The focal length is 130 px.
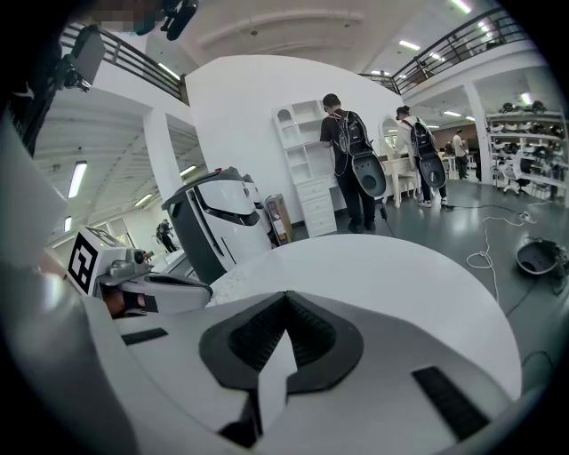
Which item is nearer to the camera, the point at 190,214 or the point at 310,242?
the point at 310,242

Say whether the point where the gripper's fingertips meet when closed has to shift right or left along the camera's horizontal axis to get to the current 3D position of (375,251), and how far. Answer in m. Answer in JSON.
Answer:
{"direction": "right", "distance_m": 0.190}

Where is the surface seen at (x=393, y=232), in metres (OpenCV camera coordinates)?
(1.277, 0.064, 1.351)

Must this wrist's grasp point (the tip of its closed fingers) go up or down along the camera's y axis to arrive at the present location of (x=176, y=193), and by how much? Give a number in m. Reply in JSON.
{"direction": "up", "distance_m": 0.316}

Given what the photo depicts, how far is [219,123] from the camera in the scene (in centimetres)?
179.8

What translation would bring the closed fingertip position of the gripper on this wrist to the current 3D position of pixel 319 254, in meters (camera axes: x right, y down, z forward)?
(0.084, 0.011, 0.195)

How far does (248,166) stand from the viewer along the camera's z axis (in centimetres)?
206.6

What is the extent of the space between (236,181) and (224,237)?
0.45 m

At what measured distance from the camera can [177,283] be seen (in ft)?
0.49

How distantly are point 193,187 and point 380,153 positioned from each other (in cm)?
276.8

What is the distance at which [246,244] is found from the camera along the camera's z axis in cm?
101.2

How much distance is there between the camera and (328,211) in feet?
5.62

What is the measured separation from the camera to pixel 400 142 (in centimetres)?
174.0

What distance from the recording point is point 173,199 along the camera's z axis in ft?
2.77

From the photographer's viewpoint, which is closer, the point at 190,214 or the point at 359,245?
the point at 359,245

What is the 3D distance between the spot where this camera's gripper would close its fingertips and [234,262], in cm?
99.5

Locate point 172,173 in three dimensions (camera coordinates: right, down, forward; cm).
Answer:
(-135.3, -63.4, 125.2)

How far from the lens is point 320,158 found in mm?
1955

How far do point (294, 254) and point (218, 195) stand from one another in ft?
2.67

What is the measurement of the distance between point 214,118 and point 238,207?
81.25 inches

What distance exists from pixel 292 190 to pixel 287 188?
80 millimetres

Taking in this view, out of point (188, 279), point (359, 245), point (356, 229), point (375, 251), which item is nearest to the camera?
point (188, 279)

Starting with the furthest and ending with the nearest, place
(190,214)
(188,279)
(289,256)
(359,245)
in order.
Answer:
(190,214)
(289,256)
(359,245)
(188,279)

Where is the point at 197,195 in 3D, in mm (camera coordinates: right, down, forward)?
(-631, -223, 850)

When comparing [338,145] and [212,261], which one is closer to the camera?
[212,261]

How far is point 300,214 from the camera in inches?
91.82

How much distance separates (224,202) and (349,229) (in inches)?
60.38
